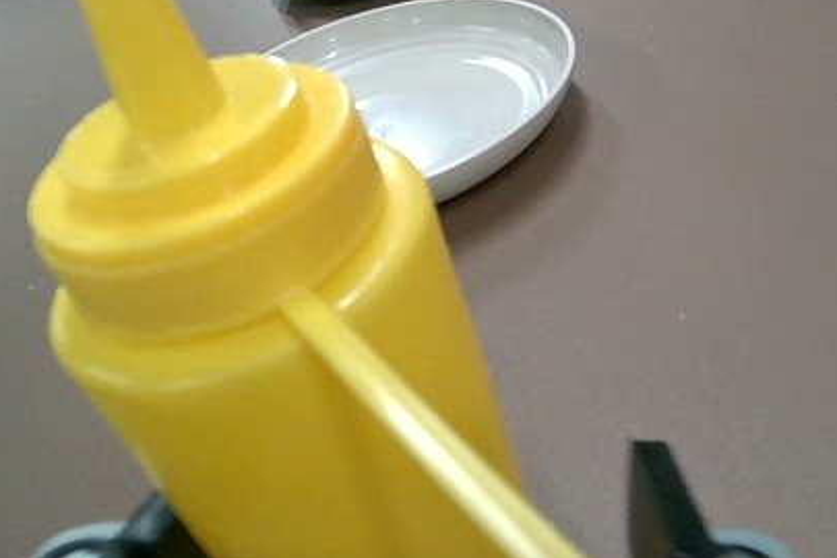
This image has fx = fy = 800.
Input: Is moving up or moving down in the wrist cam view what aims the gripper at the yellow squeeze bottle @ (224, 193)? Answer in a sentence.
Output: To line up on the yellow squeeze bottle, the camera view shows the gripper should go up.
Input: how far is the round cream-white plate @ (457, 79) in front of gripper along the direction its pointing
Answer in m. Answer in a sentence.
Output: Projected onto the approach axis, the distance from the fingertips to the round cream-white plate @ (457, 79) comes to 0.265m.
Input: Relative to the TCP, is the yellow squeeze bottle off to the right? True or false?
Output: False
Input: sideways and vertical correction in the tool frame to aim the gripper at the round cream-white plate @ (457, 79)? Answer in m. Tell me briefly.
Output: You'd move 0.005m left and 0.081m up.
